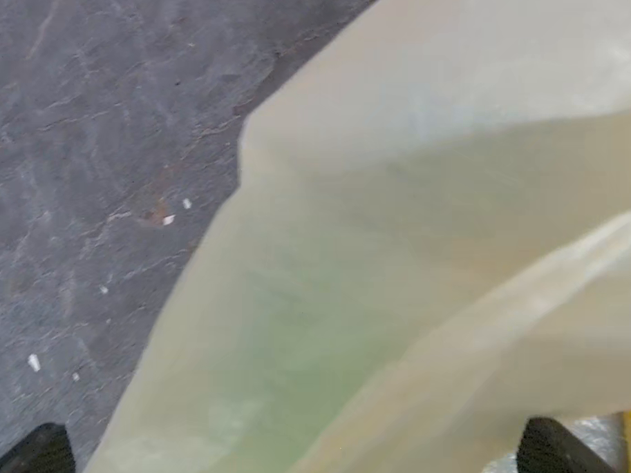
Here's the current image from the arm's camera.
(1) From where this photo was taken, how far away is the surface at x=22, y=333 in centimetres? Roughly is fine. Use a full sentence.
Solution: The distance between the lens and the surface at x=22, y=333 is 29cm.
(2) depth from camera for the surface at x=168, y=4
Answer in centimetres. Roughly is fine. Use a full sentence.
Solution: The surface at x=168, y=4 lies at roughly 24cm from the camera.
(3) Please tell me the depth of the surface at x=105, y=311 as seen from the camera. Answer in centimetres. Roughly is fine. Use a full sentence.
Solution: The z-distance from the camera to the surface at x=105, y=311 is 27cm.
(4) Verify: the surface at x=533, y=432 has smaller depth from the camera than the surface at x=59, y=272.
Solution: Yep.
